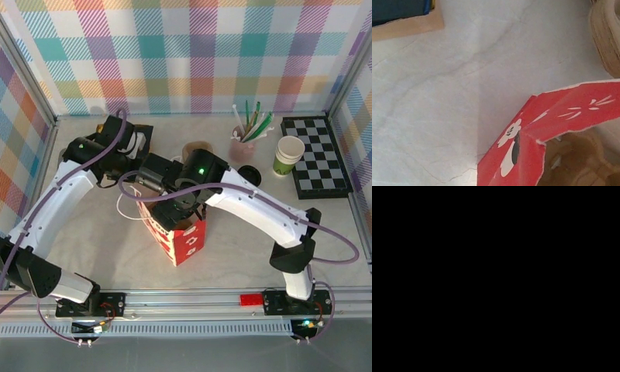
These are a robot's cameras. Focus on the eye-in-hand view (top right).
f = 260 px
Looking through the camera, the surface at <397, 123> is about 12 in away.
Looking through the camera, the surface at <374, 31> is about 11 in away.
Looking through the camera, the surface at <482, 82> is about 13 in away.
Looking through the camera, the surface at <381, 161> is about 12 in away.
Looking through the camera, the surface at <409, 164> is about 12 in away.
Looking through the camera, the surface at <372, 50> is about 13 in away.
